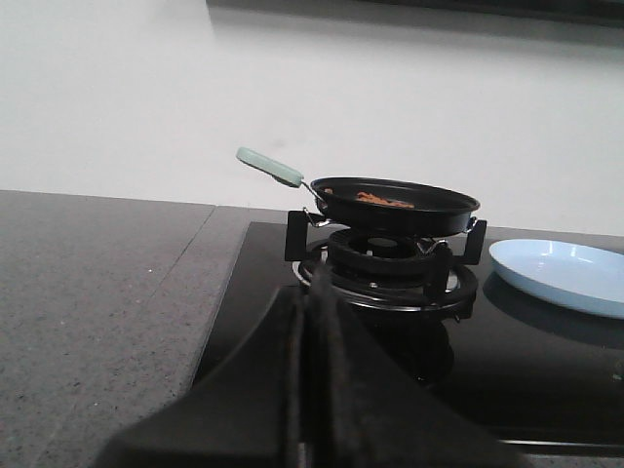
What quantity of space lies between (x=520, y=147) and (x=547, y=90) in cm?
9.2

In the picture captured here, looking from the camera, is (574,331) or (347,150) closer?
(574,331)

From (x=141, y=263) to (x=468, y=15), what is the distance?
56.1 cm

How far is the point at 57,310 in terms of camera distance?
0.373 meters

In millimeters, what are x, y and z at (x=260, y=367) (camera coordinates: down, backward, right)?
(25, -79, -9)

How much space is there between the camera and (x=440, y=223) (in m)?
0.410

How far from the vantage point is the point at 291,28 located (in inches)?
27.15

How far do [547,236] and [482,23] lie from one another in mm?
337

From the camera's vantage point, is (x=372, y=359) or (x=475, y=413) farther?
(x=475, y=413)

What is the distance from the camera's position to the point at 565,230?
78.7 centimetres

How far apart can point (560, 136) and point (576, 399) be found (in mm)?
542

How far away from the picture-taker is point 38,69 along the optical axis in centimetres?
68.9

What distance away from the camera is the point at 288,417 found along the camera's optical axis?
2.64 inches

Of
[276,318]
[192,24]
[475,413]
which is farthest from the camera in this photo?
[192,24]

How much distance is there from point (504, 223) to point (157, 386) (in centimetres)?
64.1

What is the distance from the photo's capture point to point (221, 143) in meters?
0.729

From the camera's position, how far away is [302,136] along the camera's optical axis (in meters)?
0.731

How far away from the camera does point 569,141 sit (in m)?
0.749

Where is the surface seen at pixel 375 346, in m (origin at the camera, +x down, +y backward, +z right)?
(0.025, -0.091, 0.012)

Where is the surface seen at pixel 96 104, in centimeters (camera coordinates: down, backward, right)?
(-15.7, -70.5, -31.7)

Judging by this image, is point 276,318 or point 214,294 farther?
point 214,294

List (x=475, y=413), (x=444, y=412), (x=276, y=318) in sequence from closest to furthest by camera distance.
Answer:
1. (x=444, y=412)
2. (x=276, y=318)
3. (x=475, y=413)

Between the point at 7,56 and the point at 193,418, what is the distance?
2.581 feet
